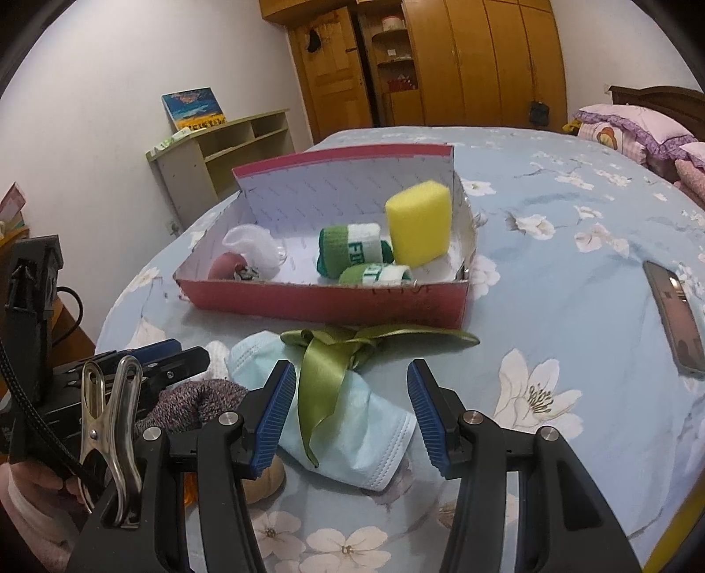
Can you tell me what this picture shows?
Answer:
A black gripper reaches over a bed with a blue floral cover, where an open box holds a yellow sponge and other small items, with a green ribbon and a light blue face mask in front of it.
Determine whether the red cardboard box at (x=335, y=304) is positioned at a distance of less than 20 inches from the camera.
Answer:
Yep.
Is the yellow sponge at (x=419, y=225) more in the foreground than the light blue face mask at (x=353, y=423)?
Answer:
Nope.
Please give distance of the yellow sponge at (x=419, y=225) from the point at (x=351, y=317). Answer in inches. Say it as you would aloud.
Answer:
Four inches.
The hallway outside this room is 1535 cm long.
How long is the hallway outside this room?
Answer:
1535 cm
i need the depth for the point at (x=313, y=408)
Answer in inches. Say it as you would aloud.
Answer:
Five inches.
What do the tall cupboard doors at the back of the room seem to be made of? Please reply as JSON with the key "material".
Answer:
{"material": "wood"}
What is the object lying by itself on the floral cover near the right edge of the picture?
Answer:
A phone
